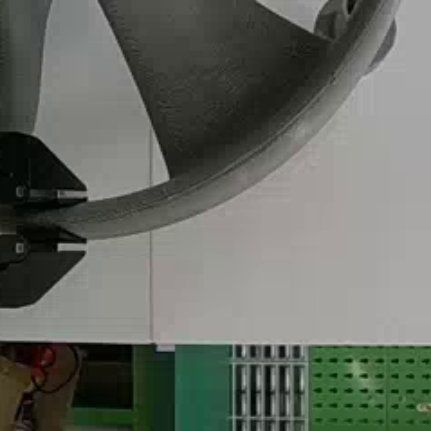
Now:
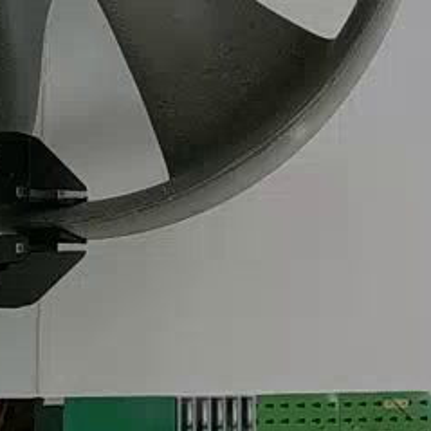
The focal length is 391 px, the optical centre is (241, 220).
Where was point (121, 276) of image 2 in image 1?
[229, 232]
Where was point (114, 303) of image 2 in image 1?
[222, 257]
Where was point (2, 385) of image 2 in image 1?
[120, 331]
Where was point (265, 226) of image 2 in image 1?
[368, 184]
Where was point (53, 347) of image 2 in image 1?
[165, 297]
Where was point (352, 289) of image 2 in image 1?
out of view
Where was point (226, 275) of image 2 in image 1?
[329, 231]
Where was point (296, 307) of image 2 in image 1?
[397, 263]
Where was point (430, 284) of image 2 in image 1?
out of view
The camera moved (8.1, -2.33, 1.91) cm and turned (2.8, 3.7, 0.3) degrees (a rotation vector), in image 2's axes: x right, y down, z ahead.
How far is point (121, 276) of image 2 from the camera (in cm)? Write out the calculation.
Same point in image 1: (229, 232)
Lens distortion: small
With the camera's turn undone = (229, 232) rotated by (-2.8, -3.7, -0.3) degrees = (204, 251)
Shift in x = 204 - 121 = 83 px
Pixels from centre = 204 - 241 = -37 px
Depth = (focal length · move right - pixels from centre · move ahead) / shift = (391 · 8.1 - (-37) · 1.91) / 83 = (3167.1 - (-70.67)) / 83 = 3237.77 / 83 = 39.0 cm
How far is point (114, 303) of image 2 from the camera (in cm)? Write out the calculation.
Same point in image 1: (222, 257)
Lens distortion: small
With the camera's turn undone = (222, 257) rotated by (-2.8, -3.7, -0.3) degrees = (197, 277)
Shift in x = 197 - 114 = 83 px
Pixels from centre = 197 - 241 = -44 px
Depth = (focal length · move right - pixels from centre · move ahead) / shift = (391 · 8.1 - (-44) · 1.91) / 83 = (3167.1 - (-84.04)) / 83 = 3251.14 / 83 = 39.2 cm
